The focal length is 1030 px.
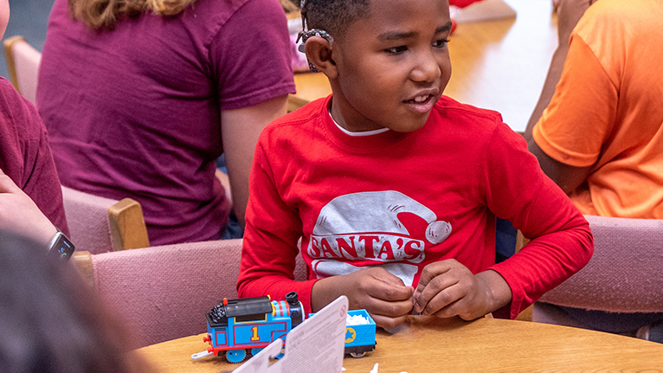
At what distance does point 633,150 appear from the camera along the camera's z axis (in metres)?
1.84

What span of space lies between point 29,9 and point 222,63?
3.70 meters

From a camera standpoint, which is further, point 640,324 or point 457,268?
point 640,324

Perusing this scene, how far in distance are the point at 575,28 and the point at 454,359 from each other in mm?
757

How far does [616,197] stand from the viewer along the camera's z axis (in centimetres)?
184

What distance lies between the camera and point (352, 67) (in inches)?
56.1

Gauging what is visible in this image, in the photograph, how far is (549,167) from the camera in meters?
1.85

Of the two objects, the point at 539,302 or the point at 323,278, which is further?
the point at 539,302

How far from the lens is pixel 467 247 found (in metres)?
1.48

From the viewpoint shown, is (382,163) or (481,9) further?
(481,9)

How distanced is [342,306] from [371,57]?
0.46 metres

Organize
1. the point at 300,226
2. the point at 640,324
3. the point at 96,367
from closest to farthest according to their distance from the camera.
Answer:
1. the point at 96,367
2. the point at 300,226
3. the point at 640,324

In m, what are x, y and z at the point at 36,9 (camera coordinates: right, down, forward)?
(-1.54, -0.92, 5.31)

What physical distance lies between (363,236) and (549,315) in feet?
1.87

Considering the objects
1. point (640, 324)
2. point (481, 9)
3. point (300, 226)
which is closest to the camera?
point (300, 226)

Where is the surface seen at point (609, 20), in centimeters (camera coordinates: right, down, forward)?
(47, -28, 173)

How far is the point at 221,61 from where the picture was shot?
1936mm

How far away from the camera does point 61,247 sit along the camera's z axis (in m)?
1.46

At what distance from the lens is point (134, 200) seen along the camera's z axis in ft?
5.99

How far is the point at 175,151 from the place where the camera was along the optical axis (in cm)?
202

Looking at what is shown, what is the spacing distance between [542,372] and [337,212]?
37 cm

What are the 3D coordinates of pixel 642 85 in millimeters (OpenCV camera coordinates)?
(520, -170, 1723)

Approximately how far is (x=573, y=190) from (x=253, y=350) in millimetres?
866
